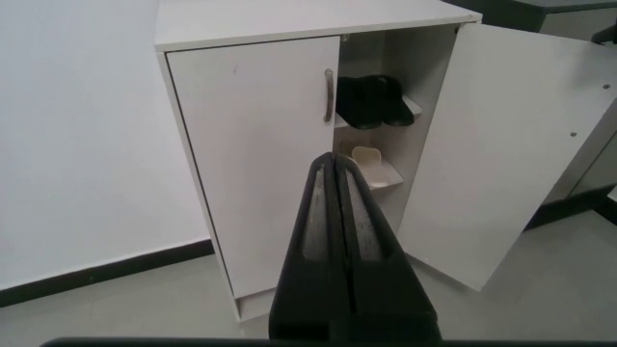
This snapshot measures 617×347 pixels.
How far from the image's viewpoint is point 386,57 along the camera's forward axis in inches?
31.93

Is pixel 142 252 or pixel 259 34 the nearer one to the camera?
pixel 259 34

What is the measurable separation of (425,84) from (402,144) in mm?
177

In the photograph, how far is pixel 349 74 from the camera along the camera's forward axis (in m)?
0.82

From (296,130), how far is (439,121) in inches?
12.22

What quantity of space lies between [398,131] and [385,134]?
7.4 centimetres

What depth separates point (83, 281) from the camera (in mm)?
952

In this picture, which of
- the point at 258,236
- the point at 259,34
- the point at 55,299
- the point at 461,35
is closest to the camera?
the point at 259,34

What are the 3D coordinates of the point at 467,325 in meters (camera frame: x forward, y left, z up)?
(0.934, -0.477, -0.442)

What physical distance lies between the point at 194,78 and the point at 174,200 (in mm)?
552

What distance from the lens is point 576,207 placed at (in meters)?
1.31

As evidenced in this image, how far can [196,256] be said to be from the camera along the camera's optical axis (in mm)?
1042

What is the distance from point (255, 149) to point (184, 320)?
64.8 centimetres

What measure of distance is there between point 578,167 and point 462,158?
0.70 meters

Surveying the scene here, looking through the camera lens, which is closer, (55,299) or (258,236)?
(258,236)

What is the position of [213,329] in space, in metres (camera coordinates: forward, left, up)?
(0.895, 0.265, -0.433)

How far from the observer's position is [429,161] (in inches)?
27.90

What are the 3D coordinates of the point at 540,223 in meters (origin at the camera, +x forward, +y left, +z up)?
(1.238, -0.922, -0.182)

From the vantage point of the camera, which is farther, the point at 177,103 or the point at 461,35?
the point at 461,35

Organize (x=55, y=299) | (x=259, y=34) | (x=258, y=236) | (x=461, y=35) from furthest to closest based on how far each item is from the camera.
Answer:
(x=55, y=299)
(x=258, y=236)
(x=461, y=35)
(x=259, y=34)

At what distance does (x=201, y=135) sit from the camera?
0.48 meters

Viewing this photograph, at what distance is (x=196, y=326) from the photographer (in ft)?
2.94

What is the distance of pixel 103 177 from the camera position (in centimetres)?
77.9
